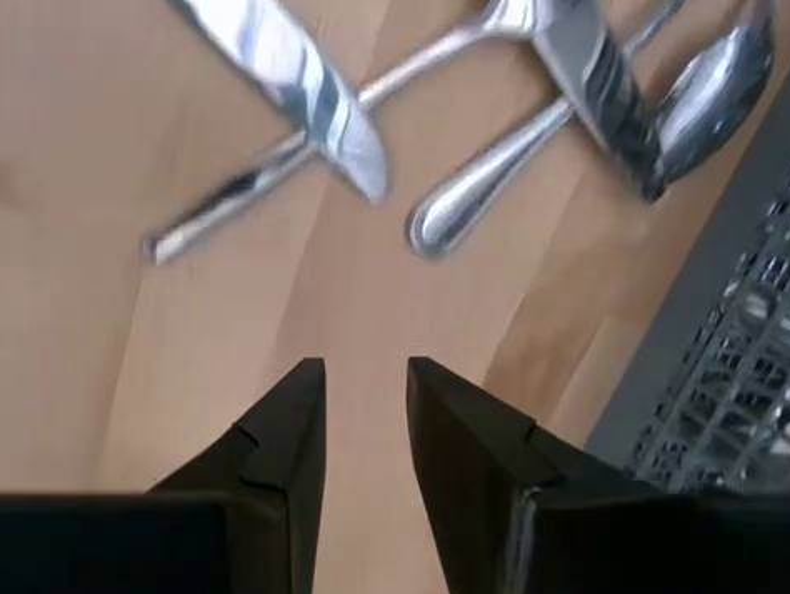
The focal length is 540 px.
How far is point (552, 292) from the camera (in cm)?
21.3
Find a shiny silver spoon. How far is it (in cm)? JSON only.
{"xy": [710, 100], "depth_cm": 18.7}
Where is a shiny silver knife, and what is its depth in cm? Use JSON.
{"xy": [252, 27], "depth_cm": 13.8}
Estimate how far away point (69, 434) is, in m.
0.172
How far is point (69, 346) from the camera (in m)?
0.160
